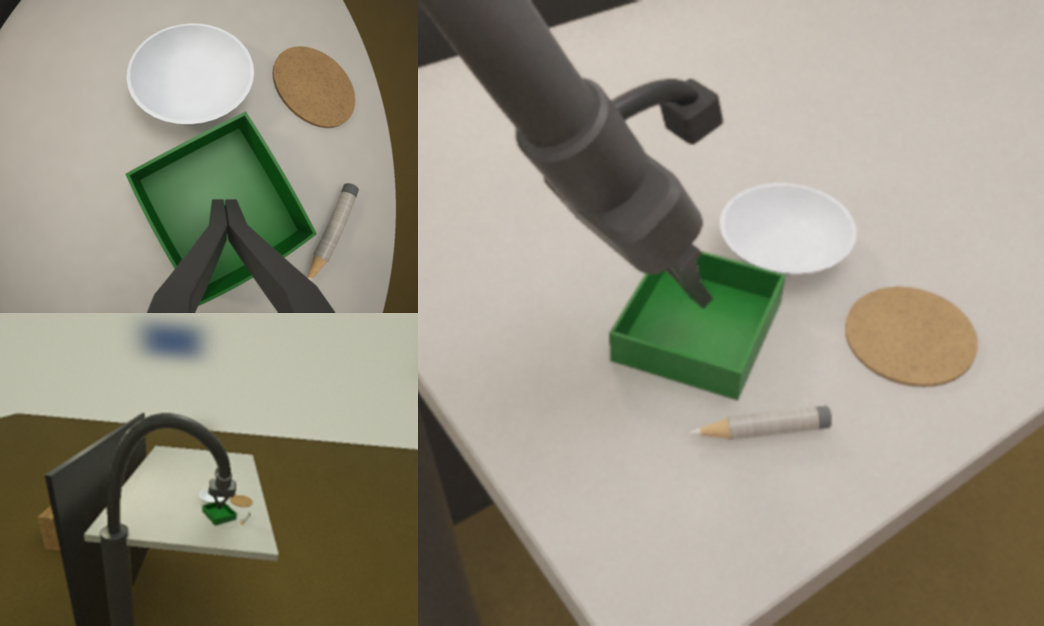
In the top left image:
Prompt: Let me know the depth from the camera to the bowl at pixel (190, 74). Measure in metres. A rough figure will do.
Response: 0.19 m

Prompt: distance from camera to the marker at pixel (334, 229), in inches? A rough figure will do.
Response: 6 in

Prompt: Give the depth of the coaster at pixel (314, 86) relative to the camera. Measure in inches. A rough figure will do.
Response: 8 in

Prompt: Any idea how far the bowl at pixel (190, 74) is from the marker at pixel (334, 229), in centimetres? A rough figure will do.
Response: 19 cm

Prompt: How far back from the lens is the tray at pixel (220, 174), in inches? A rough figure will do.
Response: 7 in

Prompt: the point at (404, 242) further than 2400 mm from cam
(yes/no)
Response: No

